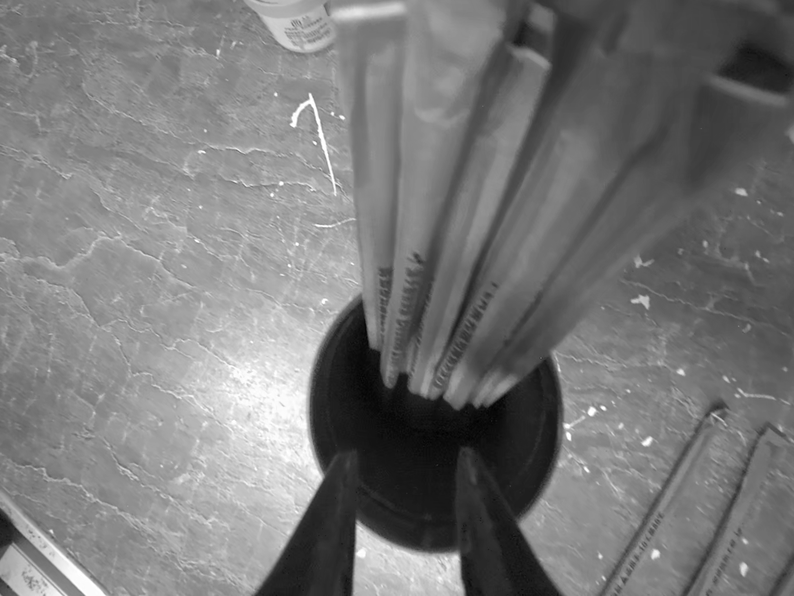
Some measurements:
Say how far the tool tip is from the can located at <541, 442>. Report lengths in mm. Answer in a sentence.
Right now, the can located at <541, 442> is 73 mm from the gripper tips.
